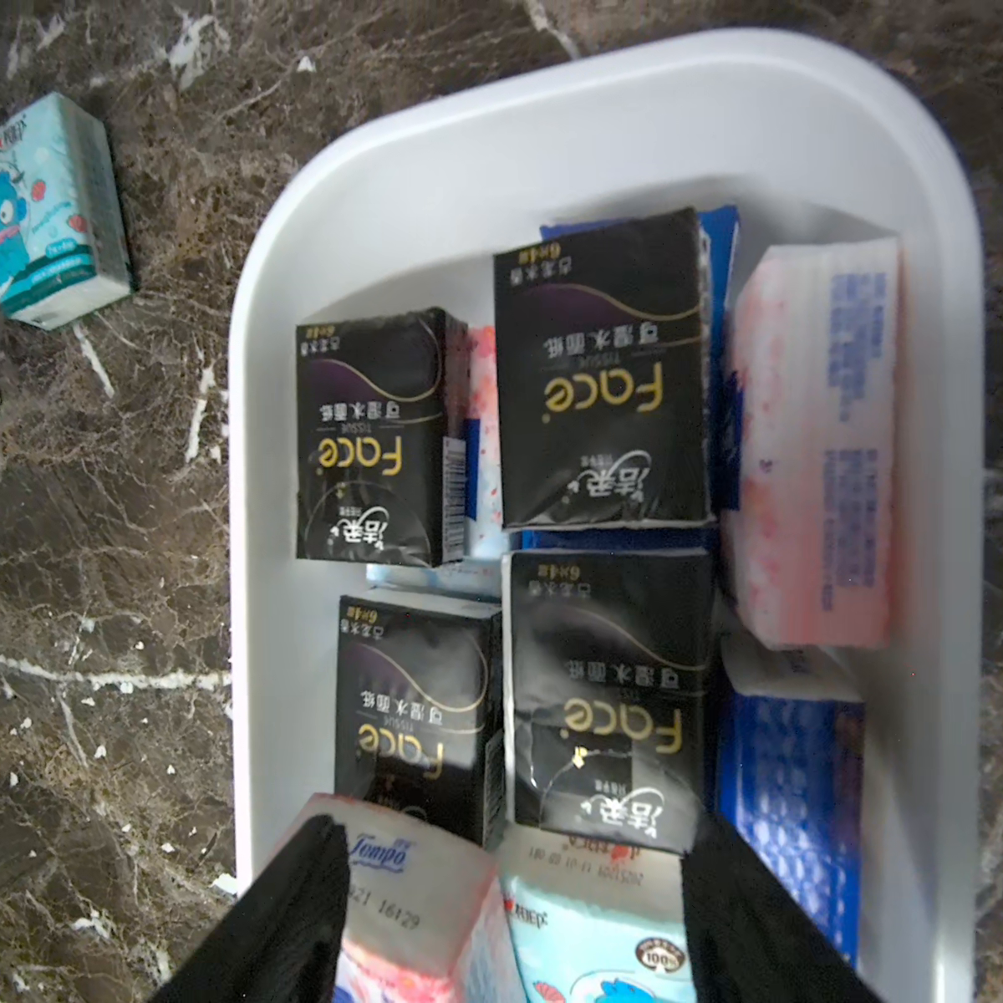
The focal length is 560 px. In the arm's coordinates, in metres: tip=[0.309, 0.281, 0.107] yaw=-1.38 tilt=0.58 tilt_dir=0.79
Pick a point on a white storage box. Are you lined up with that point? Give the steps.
White storage box: at (763, 119)
Spot straight below the gripper: (568, 751)
Gap right in the picture ≈ 0.041 m
Gap up in the picture ≈ 0.126 m
Picture right, in the arm's axes = (cos(yaw), sin(yaw)) = (cos(-1.38), sin(-1.38)) = (0.190, -0.982)
Picture up, in the arm's axes = (-sin(yaw), cos(yaw)) = (0.982, 0.190)
Move = gap right × picture right + gap up × picture up = 0.041 × (0.190, -0.982) + 0.126 × (0.982, 0.190) = (0.132, -0.016) m
Goal = tip + move = (0.309, 0.281) + (0.132, -0.016) = (0.441, 0.265) m
Distance to move = √(0.132² + (-0.016)²) = 0.133 m
Lined up (within 0.02 m)? 0.133 ≥ 0.02, so no
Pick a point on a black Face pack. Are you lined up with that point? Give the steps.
Black Face pack: at (602, 297)
Spot straight below the gripper: (568, 751)
Gap right in the picture ≈ 0.009 m
Gap up in the picture ≈ 0.095 m
Picture right, in the arm's axes = (cos(yaw), sin(yaw)) = (cos(-1.38), sin(-1.38)) = (0.190, -0.982)
Picture up, in the arm's axes = (-sin(yaw), cos(yaw)) = (0.982, 0.190)
Move = gap right × picture right + gap up × picture up = 0.009 × (0.190, -0.982) + 0.095 × (0.982, 0.190) = (0.095, 0.009) m
Goal = tip + move = (0.309, 0.281) + (0.095, 0.009) = (0.404, 0.290) m
Distance to move = √(0.095² + 0.009²) = 0.095 m
Lined up (within 0.02 m)? 0.095 ≥ 0.02, so no
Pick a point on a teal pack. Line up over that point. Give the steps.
Teal pack: at (44, 169)
Spot straight below the gripper: (568, 751)
Gap right in the picture ≈ -0.226 m
Gap up in the picture ≈ 0.182 m
Picture right, in the arm's axes = (cos(yaw), sin(yaw)) = (cos(-1.38), sin(-1.38)) = (0.190, -0.982)
Picture up, in the arm's axes = (-sin(yaw), cos(yaw)) = (0.982, 0.190)
Move = gap right × picture right + gap up × picture up = -0.226 × (0.190, -0.982) + 0.182 × (0.982, 0.190) = (0.136, 0.257) m
Goal = tip + move = (0.309, 0.281) + (0.136, 0.257) = (0.445, 0.538) m
Distance to move = √(0.136² + 0.257²) = 0.291 m
Lined up already (within 0.02 m)? 0.291 ≥ 0.02, so no
